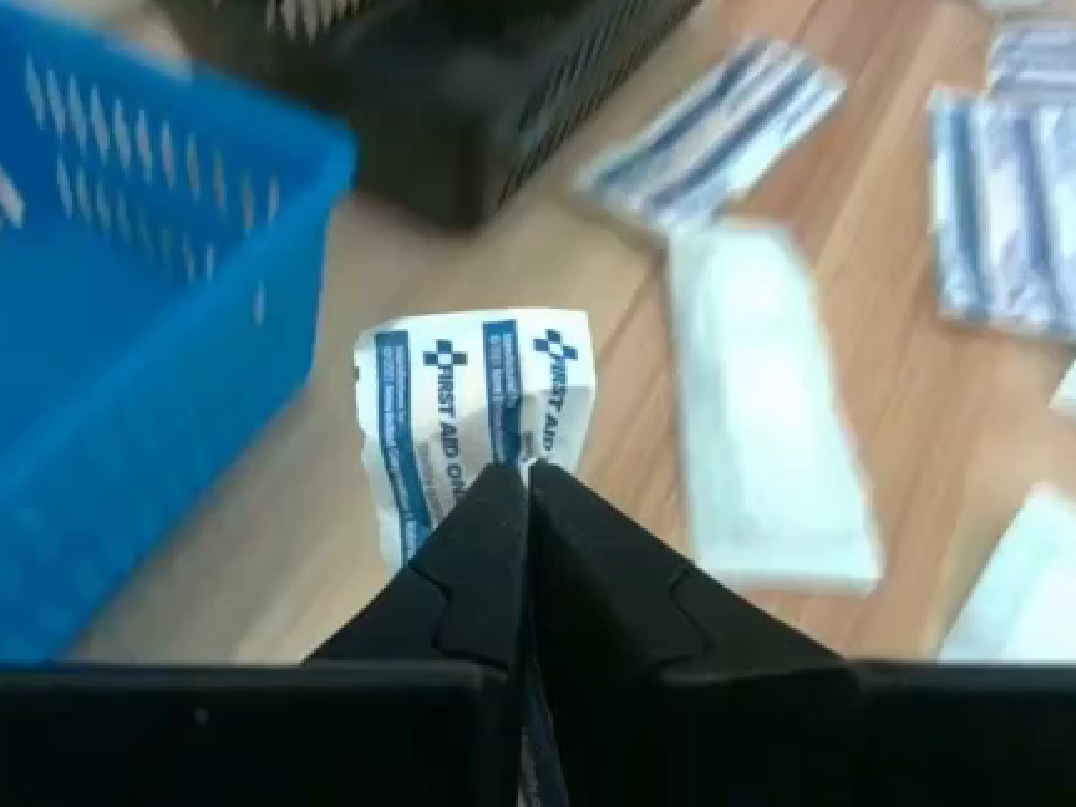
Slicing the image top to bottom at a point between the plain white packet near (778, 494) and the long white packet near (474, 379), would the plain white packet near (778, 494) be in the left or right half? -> right
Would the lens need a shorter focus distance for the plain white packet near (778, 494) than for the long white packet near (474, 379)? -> no
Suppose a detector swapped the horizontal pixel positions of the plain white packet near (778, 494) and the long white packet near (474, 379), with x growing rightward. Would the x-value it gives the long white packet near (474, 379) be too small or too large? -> too large
